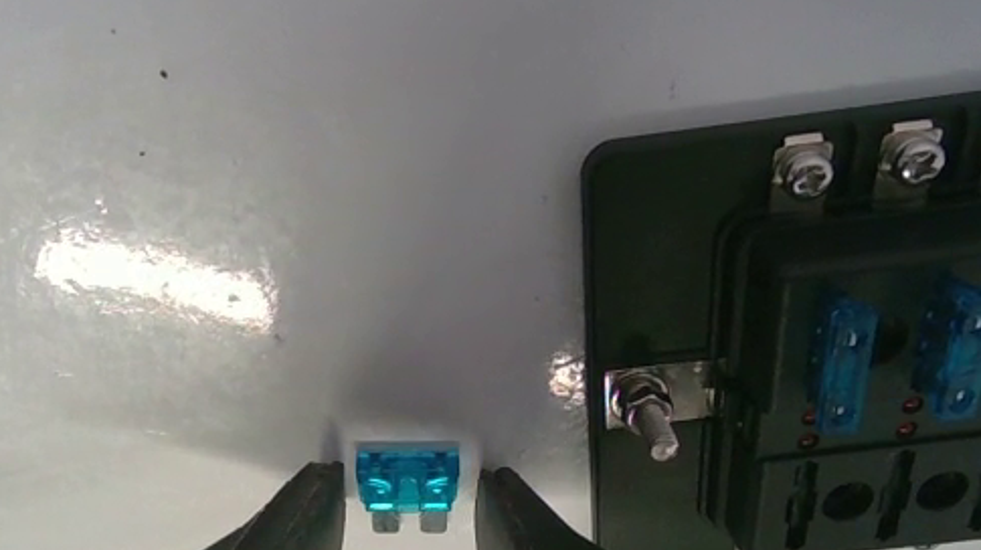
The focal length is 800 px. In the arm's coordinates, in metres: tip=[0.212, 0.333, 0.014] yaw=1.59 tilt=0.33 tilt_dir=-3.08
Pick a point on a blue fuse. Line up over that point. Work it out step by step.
Blue fuse: at (403, 478)
Going straight down, the gripper lands at: (394, 483)
Offset right in the image ≈ 0.002 m
Offset up in the image ≈ 0.002 m
Image right, in the arm's axes = (cos(yaw), sin(yaw)) = (cos(1.59), sin(1.59)) = (-0.019, 1.000)
Image up, in the arm's axes = (-sin(yaw), cos(yaw)) = (-1.000, -0.019)
Move = offset right · image right + offset up · image up = 0.002 · (-0.019, 1.000) + 0.002 · (-1.000, -0.019) = (-0.002, 0.002) m
New position = tip + move = (0.212, 0.333) + (-0.002, 0.002) = (0.210, 0.335) m
Distance to move = √((-0.002)² + 0.002²) = 0.003 m
Lined up before the move (within 0.02 m)? 0.003 < 0.02, so yes
